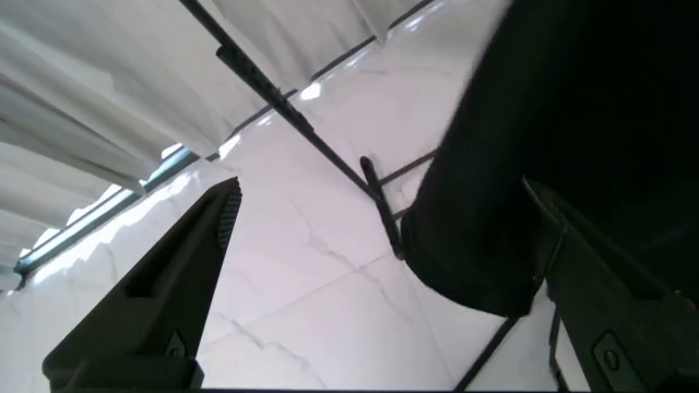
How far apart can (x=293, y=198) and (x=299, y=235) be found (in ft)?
0.539

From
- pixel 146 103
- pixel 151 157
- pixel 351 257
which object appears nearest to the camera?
pixel 351 257

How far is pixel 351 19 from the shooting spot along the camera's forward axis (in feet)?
4.676

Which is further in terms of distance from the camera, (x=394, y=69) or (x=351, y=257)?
(x=394, y=69)

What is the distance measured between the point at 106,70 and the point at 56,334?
1340mm

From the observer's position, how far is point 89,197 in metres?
1.745

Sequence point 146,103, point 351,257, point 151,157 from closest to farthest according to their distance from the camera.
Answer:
point 351,257
point 146,103
point 151,157

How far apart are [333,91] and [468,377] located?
116.6 cm

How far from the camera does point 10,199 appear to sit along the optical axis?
1.615 metres

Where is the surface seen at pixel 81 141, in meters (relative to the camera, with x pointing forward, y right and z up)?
(1.425, -1.104, 0.248)

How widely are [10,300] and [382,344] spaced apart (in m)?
2.243

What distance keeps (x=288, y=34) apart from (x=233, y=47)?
0.907m

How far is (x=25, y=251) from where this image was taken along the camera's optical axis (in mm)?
1893

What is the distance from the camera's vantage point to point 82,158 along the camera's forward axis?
4.800 feet

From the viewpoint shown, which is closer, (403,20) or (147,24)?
(147,24)

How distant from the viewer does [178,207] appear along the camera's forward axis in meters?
1.647

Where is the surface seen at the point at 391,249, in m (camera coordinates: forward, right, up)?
(1.111, 0.137, -0.154)

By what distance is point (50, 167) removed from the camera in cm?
150.0

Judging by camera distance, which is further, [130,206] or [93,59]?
[130,206]

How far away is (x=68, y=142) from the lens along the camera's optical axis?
1398 millimetres

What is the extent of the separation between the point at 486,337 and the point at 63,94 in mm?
1665

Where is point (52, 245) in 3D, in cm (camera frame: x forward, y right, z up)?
(188.1, -161.1, -23.9)

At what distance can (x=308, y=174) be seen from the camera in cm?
138.3
